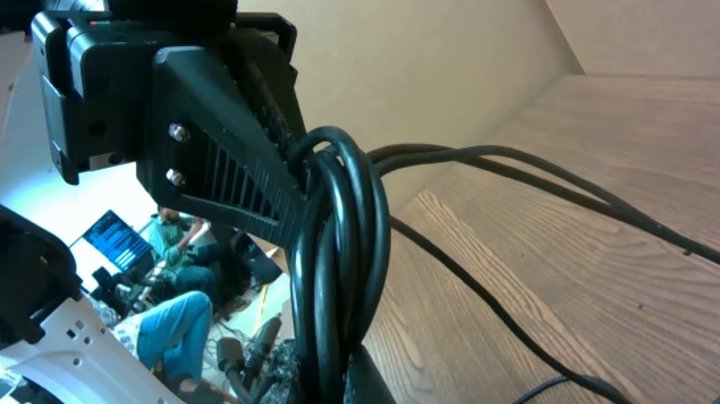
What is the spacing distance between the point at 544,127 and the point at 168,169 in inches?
30.65

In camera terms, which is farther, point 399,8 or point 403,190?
point 403,190

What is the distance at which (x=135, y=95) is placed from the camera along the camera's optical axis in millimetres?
142

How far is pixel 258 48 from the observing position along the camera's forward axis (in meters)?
0.162

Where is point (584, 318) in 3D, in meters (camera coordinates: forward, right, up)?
(0.440, 0.225, -0.118)

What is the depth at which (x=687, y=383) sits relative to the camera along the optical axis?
34.1cm

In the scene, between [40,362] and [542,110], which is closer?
[40,362]

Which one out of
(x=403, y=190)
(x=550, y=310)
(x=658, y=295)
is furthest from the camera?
(x=403, y=190)

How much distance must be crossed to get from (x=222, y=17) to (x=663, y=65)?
709 mm

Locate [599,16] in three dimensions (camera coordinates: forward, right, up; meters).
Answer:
(0.702, 0.380, 0.296)

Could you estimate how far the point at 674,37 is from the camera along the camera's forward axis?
23.80 inches

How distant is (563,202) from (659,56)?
0.270 metres

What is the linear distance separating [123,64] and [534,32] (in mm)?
939

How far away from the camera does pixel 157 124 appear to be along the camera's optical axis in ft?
0.480

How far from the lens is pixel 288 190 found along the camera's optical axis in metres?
0.134

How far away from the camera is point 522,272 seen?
0.548m

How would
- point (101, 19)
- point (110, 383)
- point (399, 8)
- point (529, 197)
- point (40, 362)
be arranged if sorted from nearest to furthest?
point (101, 19), point (40, 362), point (110, 383), point (529, 197), point (399, 8)

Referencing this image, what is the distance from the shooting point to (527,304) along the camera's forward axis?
50.3cm

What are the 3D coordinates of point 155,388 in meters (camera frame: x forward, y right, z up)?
(0.395, -0.195, -0.178)

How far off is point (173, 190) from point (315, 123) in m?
0.757

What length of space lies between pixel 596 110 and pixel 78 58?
0.780 m

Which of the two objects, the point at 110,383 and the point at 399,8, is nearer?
the point at 110,383

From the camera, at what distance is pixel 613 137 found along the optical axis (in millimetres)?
644
